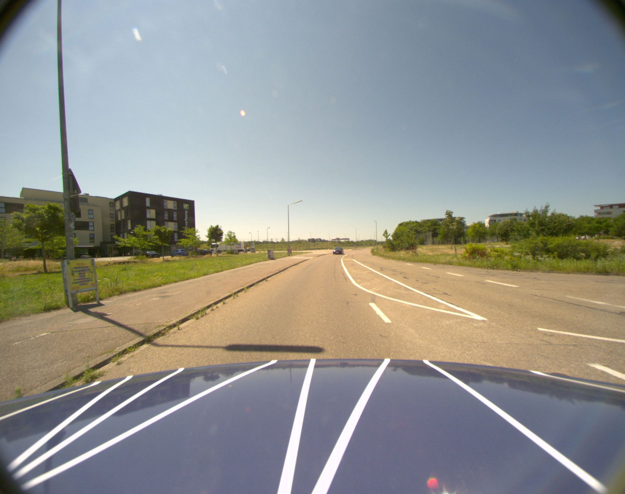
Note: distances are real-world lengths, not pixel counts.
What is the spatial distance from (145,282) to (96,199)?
71.5m

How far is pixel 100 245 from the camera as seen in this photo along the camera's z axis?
5636 centimetres

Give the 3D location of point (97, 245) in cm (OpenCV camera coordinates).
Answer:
(-5509, -93, 5596)

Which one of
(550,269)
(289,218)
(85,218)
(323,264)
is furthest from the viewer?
(85,218)

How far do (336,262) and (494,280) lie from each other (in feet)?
45.7

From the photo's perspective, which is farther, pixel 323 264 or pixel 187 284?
pixel 323 264

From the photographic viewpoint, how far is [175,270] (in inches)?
616

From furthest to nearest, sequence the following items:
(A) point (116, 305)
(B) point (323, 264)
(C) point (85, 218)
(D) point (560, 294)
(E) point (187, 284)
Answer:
(C) point (85, 218) > (B) point (323, 264) > (E) point (187, 284) > (D) point (560, 294) > (A) point (116, 305)

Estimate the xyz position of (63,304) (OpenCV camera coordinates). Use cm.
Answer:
(-674, 147, 591)

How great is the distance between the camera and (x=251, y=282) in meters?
10.2

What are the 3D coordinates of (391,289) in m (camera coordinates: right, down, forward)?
(3.12, 1.60, 8.77)

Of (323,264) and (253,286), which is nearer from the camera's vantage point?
(253,286)

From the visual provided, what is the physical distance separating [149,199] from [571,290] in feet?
240

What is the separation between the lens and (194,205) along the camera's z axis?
66.2m

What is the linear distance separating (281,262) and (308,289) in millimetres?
12719

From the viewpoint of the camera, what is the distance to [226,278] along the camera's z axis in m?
11.5

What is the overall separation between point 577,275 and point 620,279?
4.23ft

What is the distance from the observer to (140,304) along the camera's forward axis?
6.62 m

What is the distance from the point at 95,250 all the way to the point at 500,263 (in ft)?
288

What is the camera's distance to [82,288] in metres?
5.94

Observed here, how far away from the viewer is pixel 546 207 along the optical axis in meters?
15.1

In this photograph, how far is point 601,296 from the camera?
716 centimetres
